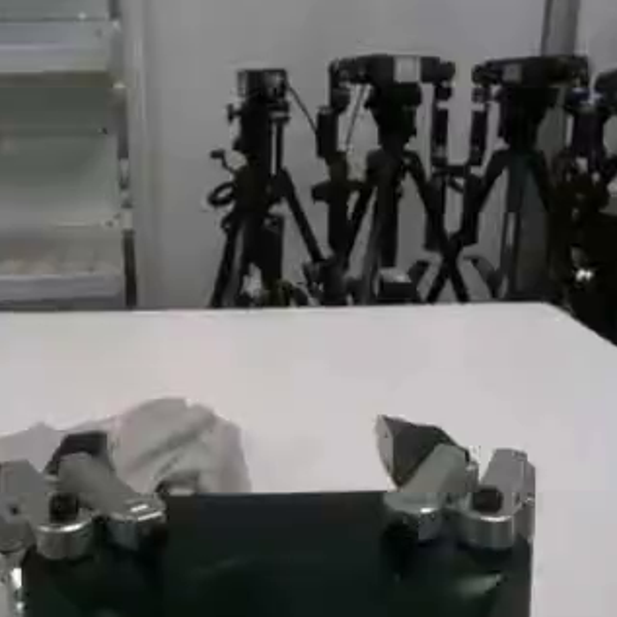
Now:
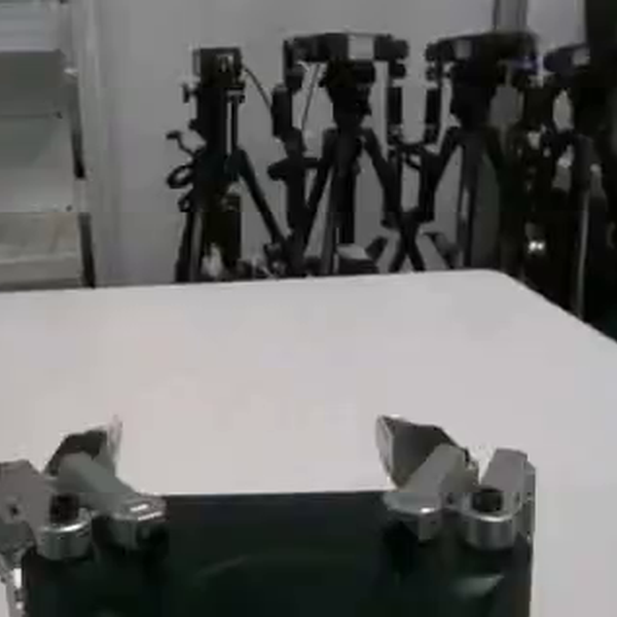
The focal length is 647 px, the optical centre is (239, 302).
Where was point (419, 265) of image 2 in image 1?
[461, 290]
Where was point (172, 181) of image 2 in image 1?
[213, 200]
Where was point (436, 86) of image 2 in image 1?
[483, 109]
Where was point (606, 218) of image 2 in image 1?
out of view
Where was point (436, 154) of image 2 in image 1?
[481, 177]
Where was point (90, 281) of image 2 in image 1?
[131, 297]
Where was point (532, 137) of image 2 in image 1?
[580, 161]
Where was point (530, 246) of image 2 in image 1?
[577, 273]
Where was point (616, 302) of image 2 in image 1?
out of view
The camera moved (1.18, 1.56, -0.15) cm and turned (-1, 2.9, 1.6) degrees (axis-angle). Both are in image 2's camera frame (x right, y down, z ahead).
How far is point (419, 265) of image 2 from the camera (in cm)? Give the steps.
Match in image 1: (461, 290)
Lens distortion: small
With the camera's turn undone = (461, 290) rotated by (1, -2.9, -1.6) degrees = (425, 273)
Shift in y = 273 - 265 = 8 px, too small to triangulate
Depth ≈ 139.0 cm
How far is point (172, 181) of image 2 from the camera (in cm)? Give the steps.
Match in image 1: (213, 200)
Lens distortion: small
With the camera's turn undone = (213, 200) rotated by (1, -2.9, -1.6) degrees = (177, 189)
Shift in y = 189 - 181 = 8 px, too small to triangulate
Depth ≈ 137.8 cm
